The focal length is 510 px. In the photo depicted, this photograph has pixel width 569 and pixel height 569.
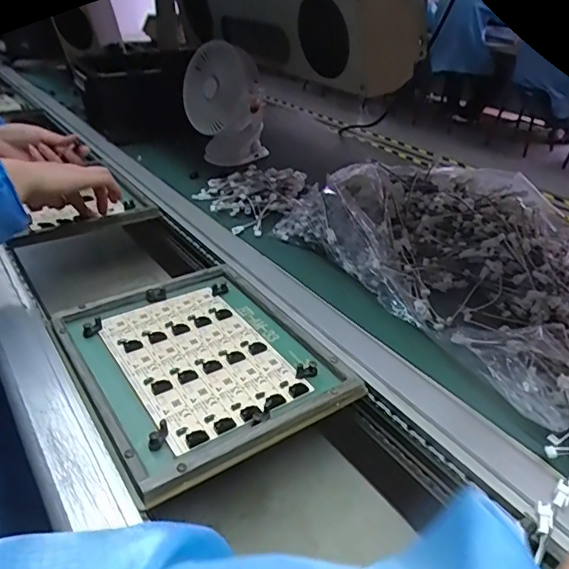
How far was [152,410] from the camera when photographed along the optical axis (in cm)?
41.8

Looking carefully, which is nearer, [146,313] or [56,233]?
[146,313]

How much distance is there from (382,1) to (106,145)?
0.525 meters

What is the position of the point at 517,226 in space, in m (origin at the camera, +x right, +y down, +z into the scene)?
(0.262, -0.065, 0.572)

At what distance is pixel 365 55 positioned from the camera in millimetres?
710

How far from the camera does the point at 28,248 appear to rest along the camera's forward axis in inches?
27.21

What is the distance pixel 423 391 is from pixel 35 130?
627mm

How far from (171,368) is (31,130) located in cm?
46.5

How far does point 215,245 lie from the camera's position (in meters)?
0.669

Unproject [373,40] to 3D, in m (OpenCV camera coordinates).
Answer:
(0.123, -0.336, 0.701)

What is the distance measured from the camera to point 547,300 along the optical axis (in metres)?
0.520

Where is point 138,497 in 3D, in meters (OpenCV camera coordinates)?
(-0.099, 0.144, 0.344)

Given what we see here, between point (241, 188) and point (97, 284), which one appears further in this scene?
point (97, 284)

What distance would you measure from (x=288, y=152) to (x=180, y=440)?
69.5 centimetres

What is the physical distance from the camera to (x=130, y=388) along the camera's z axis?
436 mm

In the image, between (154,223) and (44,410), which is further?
(154,223)

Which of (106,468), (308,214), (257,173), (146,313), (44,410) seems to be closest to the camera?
(106,468)

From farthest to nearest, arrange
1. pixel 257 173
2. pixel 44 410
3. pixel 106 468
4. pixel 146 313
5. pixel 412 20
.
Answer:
1. pixel 257 173
2. pixel 412 20
3. pixel 146 313
4. pixel 44 410
5. pixel 106 468

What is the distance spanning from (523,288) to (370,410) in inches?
9.40

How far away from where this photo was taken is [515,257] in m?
0.554

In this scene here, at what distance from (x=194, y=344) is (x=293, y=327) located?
99mm

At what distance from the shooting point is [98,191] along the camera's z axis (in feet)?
2.151

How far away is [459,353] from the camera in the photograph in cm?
47.2
